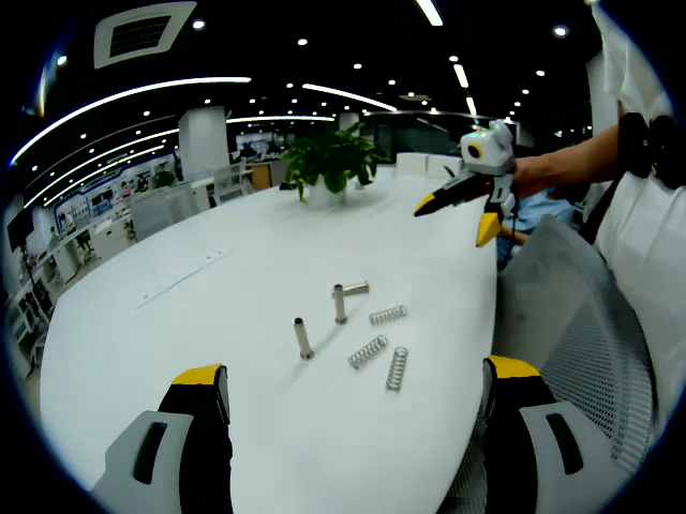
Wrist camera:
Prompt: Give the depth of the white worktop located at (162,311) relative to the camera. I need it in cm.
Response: ~31.7 cm

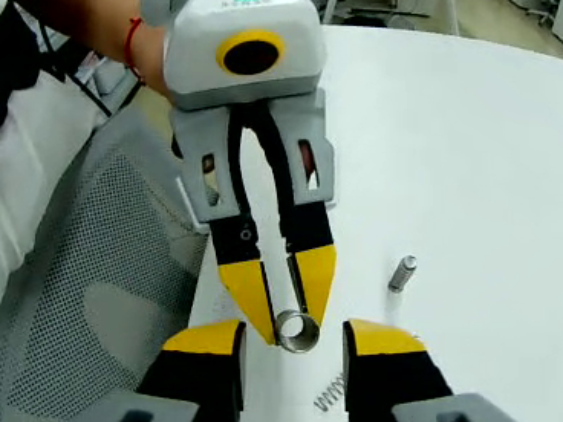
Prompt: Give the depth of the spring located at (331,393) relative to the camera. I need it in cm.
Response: ~25.9 cm

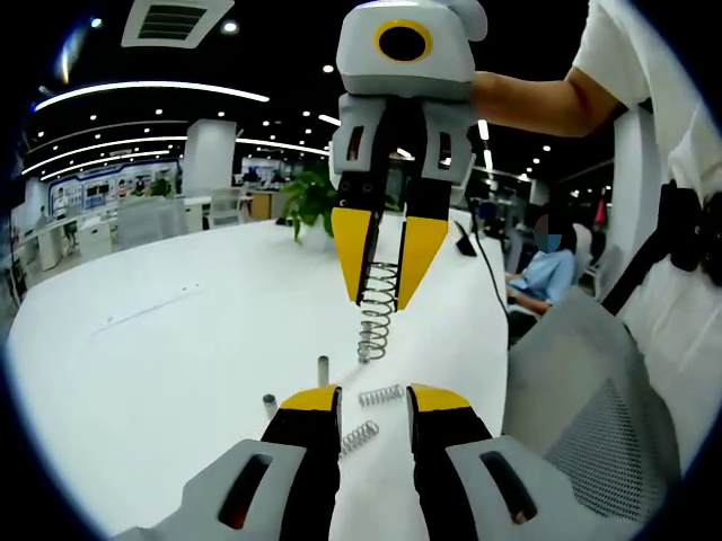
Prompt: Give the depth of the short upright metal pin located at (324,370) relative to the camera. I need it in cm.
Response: ~22.6 cm

